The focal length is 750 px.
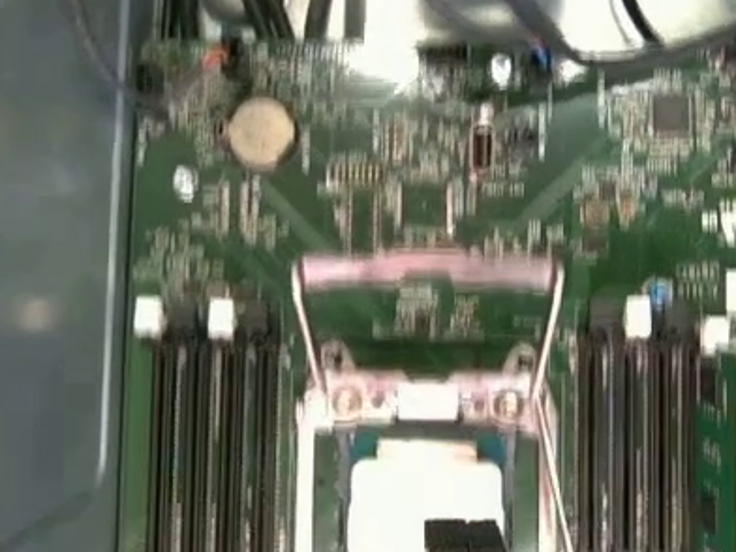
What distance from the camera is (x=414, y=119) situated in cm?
22.3

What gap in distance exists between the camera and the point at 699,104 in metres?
0.216

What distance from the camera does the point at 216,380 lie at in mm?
223

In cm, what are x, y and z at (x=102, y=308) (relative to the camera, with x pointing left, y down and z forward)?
(7.5, 0.9, 21.9)

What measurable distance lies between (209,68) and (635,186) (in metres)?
0.134

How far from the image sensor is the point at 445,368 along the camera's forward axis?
0.220m

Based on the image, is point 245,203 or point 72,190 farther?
point 245,203

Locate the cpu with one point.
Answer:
(427,507)

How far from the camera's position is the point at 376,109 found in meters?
0.224

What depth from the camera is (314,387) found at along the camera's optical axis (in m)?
0.220

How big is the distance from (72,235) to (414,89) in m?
0.105

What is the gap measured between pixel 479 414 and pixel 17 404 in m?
0.119

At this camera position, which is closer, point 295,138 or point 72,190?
point 72,190

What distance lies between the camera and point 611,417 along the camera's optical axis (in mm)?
213

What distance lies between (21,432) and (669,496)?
0.561 ft

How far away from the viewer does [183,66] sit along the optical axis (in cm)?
23.0

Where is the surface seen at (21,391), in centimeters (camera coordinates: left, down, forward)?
(8.0, 2.7, 18.0)
